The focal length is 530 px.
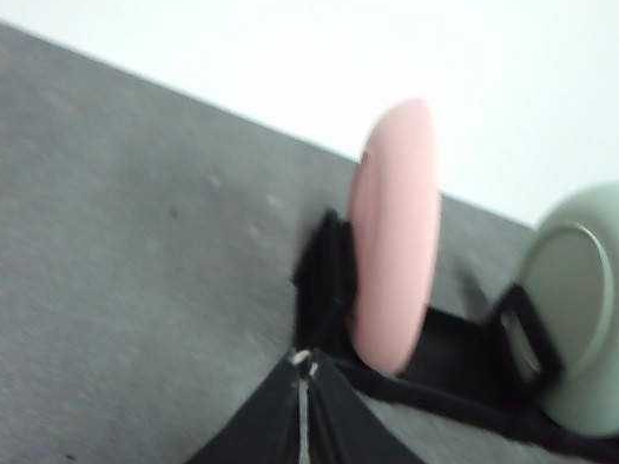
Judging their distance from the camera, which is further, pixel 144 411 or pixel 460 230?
pixel 460 230

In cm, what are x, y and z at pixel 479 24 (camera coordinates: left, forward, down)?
(-21.0, 67.1, -25.8)

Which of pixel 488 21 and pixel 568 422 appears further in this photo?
pixel 488 21

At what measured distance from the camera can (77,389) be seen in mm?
308

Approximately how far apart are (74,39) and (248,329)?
0.48m

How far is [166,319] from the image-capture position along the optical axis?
37.8 centimetres

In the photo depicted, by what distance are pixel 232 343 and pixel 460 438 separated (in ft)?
0.61

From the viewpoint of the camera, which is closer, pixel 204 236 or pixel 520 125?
pixel 204 236

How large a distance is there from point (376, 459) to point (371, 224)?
0.924 ft

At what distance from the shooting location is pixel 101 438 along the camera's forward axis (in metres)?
0.29

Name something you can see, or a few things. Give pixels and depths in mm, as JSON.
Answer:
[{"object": "green plate", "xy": [598, 311], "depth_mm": 368}, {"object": "pink plate", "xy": [395, 238], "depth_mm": 321}]

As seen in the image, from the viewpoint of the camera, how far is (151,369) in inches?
13.37

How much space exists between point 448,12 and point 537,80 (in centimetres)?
15.5

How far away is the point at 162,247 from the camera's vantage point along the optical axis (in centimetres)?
43.7

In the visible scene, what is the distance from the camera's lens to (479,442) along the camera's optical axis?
1.351 ft

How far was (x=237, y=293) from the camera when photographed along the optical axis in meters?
0.43

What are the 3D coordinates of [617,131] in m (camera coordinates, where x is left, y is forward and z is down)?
(-0.429, 0.758, -0.141)

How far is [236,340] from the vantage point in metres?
0.39
